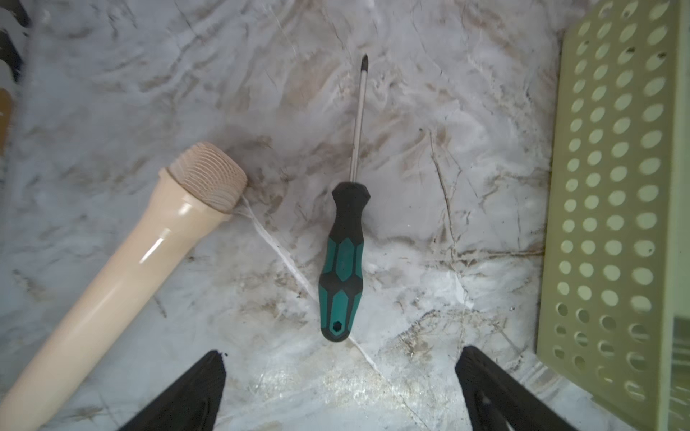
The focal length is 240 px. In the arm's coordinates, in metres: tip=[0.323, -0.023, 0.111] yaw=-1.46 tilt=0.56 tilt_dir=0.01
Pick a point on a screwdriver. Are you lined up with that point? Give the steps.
Screwdriver: at (342, 261)
Going straight down, the gripper lands at: (335, 307)
Error right in the picture ≈ 0.004 m
Error up in the picture ≈ 0.030 m
Picture right, in the arm's axes = (cos(yaw), sin(yaw)) = (cos(-1.46), sin(-1.46)) = (0.111, -0.994)
Picture up, in the arm's axes = (-sin(yaw), cos(yaw)) = (0.994, 0.111)
Move = error right * picture right + error up * picture up = 0.004 * (0.111, -0.994) + 0.030 * (0.994, 0.111) = (0.030, -0.001) m
Target = tip + move = (0.323, -0.023) + (0.030, -0.001) = (0.353, -0.024) m
Length of the move = sqrt(0.030^2 + (-0.001)^2) = 0.030 m
Lined up (within 0.02 m)? 0.030 >= 0.02, so no
